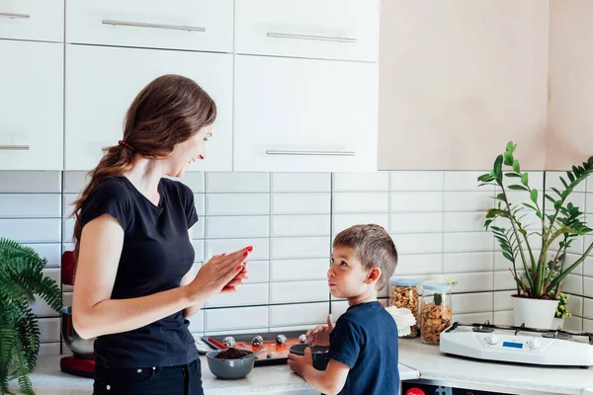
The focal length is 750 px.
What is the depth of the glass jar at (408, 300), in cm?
296.7
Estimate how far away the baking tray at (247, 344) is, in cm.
269.9
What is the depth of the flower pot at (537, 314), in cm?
293.6
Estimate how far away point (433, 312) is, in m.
2.881
